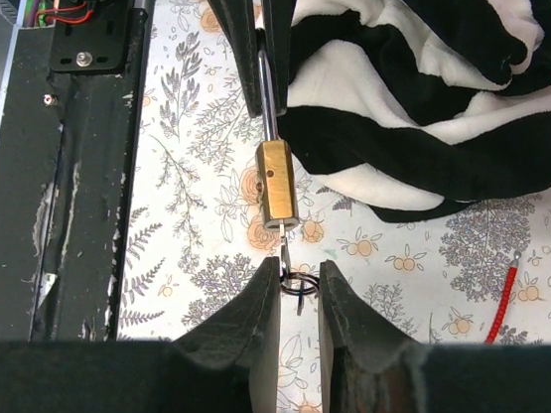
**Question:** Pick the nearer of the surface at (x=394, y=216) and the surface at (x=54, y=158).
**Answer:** The surface at (x=394, y=216).

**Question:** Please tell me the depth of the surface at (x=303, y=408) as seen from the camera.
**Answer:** That's 31.2 centimeters.

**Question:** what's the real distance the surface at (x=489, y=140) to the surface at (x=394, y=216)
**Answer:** I get 9.5 centimeters.

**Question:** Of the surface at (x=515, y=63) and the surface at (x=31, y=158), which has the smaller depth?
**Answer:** The surface at (x=515, y=63), it seems.

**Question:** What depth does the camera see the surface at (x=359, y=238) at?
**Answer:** 34.2 centimeters, roughly.

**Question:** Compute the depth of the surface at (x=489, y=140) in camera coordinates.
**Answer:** 26.8 centimeters from the camera.

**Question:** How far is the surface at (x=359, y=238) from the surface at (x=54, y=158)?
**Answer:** Estimated: 27.4 centimeters.

